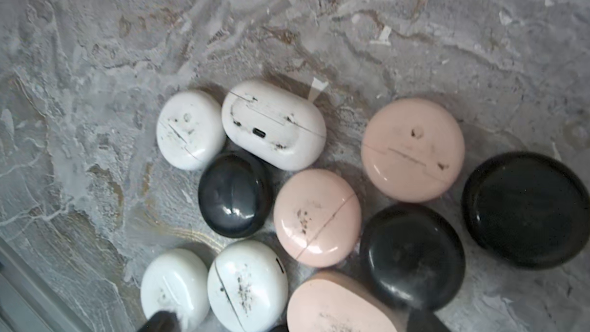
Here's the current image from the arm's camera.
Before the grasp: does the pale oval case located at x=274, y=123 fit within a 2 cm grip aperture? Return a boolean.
false
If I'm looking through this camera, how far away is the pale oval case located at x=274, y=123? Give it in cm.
I'd estimate 18 cm.
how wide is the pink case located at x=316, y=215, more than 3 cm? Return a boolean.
true
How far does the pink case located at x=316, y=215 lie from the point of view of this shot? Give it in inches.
About 7 in from the camera.
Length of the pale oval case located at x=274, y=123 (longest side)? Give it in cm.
7 cm end to end.
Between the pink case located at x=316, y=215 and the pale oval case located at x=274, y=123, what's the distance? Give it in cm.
About 5 cm, straight-line.
